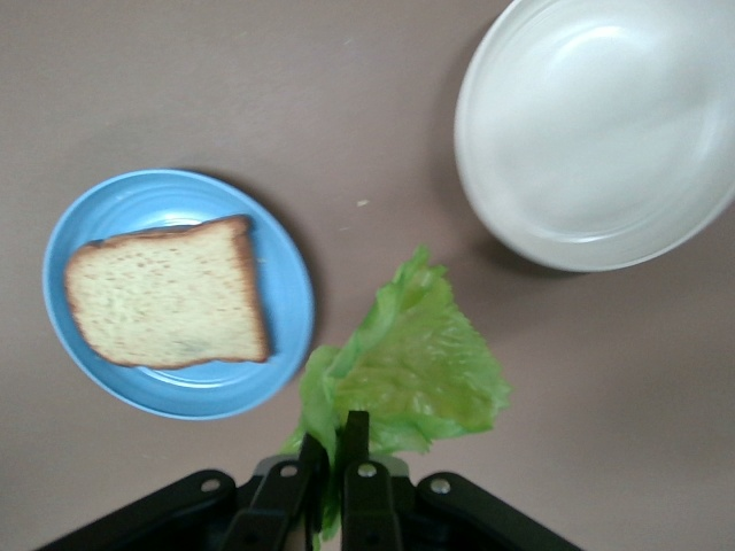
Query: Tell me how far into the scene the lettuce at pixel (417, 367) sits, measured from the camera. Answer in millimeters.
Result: 172mm.
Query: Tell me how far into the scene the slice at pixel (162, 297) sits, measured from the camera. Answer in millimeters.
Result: 331mm.
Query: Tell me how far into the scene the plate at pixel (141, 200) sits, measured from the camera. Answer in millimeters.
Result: 327mm.
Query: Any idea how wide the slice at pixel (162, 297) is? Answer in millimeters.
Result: 147mm.
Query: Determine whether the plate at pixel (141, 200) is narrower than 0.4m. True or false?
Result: True.
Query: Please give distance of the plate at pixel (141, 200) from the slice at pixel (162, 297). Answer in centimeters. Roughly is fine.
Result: 7cm.
